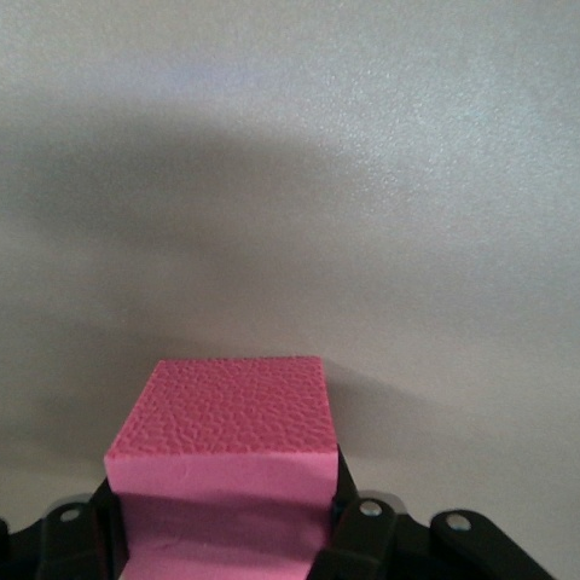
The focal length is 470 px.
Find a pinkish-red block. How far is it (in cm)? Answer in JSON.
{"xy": [220, 462], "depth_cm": 11.9}
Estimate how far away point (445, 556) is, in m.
0.100
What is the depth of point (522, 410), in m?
0.169
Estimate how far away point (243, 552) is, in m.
0.128
